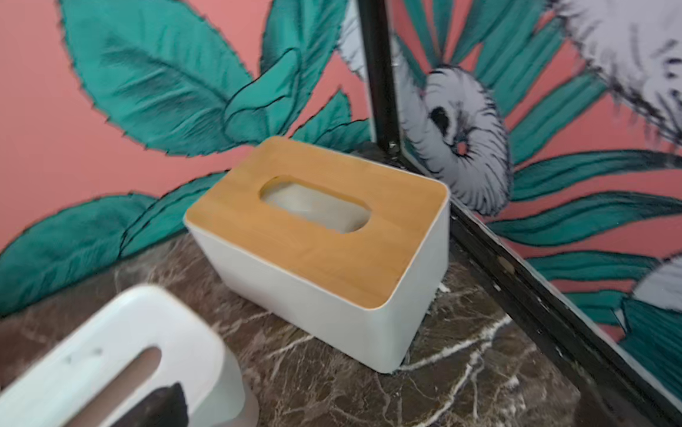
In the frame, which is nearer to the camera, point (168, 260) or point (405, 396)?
point (405, 396)

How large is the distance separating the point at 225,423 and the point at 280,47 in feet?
1.15

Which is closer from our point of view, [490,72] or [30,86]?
[490,72]

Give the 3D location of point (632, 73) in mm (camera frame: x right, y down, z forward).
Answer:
(189, -84, 233)

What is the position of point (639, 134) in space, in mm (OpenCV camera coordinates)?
(203, -50, 247)

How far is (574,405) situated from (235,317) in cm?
29.7

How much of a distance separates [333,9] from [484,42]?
0.638ft

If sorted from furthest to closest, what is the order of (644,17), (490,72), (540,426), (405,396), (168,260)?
(168,260), (490,72), (405,396), (540,426), (644,17)

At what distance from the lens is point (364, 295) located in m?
0.27

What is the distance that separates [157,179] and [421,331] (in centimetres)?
33.9

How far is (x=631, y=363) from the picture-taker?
32.8 centimetres

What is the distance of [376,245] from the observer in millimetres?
296

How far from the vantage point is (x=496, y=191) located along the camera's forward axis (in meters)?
0.42

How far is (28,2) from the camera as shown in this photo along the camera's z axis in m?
0.35

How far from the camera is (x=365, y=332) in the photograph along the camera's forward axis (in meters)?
0.29

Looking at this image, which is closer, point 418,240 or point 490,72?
point 418,240

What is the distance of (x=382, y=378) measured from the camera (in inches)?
13.09

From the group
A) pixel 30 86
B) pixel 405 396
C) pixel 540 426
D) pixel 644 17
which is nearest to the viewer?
pixel 644 17

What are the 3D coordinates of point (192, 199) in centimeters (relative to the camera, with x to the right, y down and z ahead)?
(-18.3, -1.9, 51.4)

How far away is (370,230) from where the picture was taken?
306mm

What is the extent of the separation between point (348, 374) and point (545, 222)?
0.741 feet

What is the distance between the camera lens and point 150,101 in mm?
430

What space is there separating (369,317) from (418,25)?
30.6 cm
